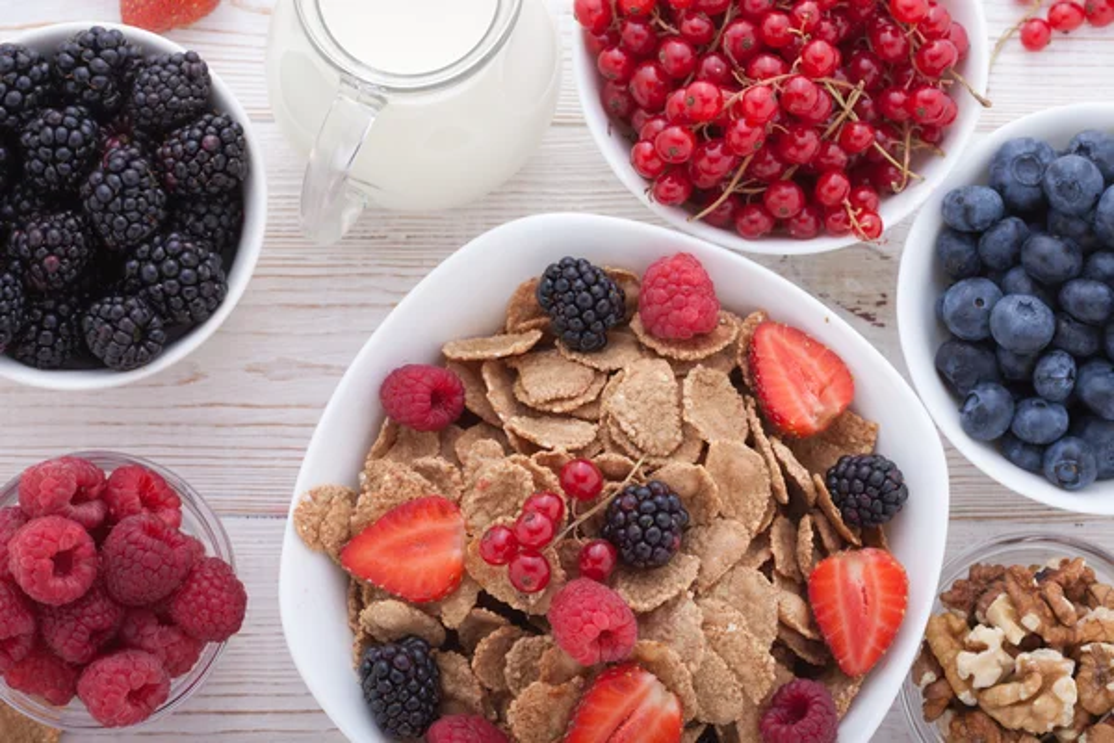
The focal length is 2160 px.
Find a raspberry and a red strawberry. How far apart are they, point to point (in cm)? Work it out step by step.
Raspberry: pixel (123, 688), depth ≈ 52.3 cm
Red strawberry: pixel (858, 606), depth ≈ 52.4 cm
Offset in the image plane ≈ 17.9 cm
Depth offset = 52.4 - 52.3 = 0.1 cm
Distance = √(offset in the image plane² + depth offset²) = √(17.9² + 0.1²) = 17.9 cm
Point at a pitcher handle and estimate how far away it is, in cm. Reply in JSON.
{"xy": [338, 164], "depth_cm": 52.8}
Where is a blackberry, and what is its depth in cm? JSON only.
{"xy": [125, 199], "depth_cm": 54.6}
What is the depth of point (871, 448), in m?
0.548
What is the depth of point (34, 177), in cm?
55.3
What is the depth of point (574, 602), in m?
0.504
